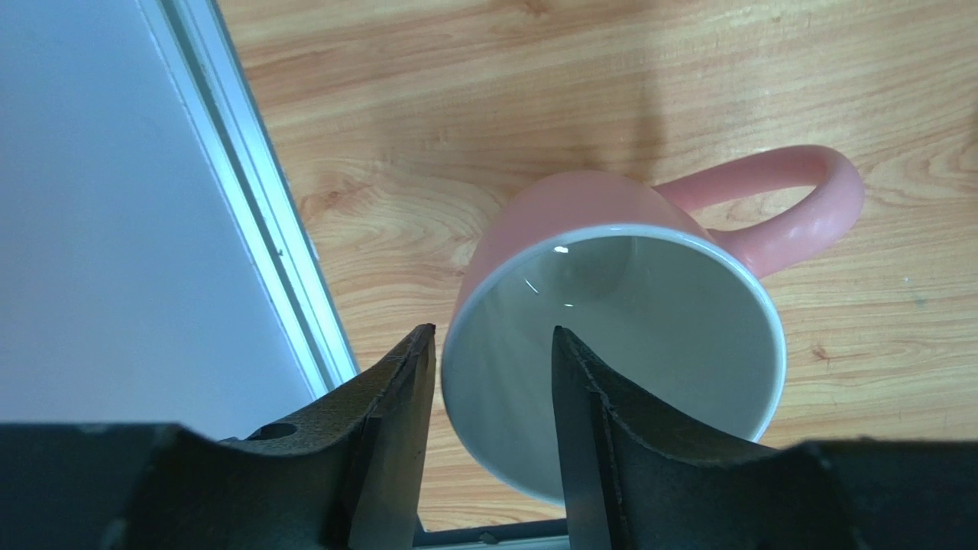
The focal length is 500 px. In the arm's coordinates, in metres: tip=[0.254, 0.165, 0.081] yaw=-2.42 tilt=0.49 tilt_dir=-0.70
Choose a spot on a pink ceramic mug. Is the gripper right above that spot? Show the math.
Pink ceramic mug: pixel (596, 262)
Where the gripper would land: (493, 342)
Gap right in the image: about 0.037 m
Gap up in the image: about 0.002 m
Image right, in the arm's axes = (cos(yaw), sin(yaw)) = (cos(-2.42), sin(-2.42)) = (-0.751, -0.661)
Image up, in the arm's axes = (-sin(yaw), cos(yaw)) = (0.661, -0.751)
Move = gap right * image right + gap up * image up = 0.037 * (-0.751, -0.661) + 0.002 * (0.661, -0.751) = (-0.026, -0.026) m
Target = tip + move = (0.254, 0.165) + (-0.026, -0.026) = (0.228, 0.139) m
Length of the move = sqrt((-0.026)^2 + (-0.026)^2) = 0.037 m
Lined up (within 0.02 m)? 0.037 >= 0.02, so no
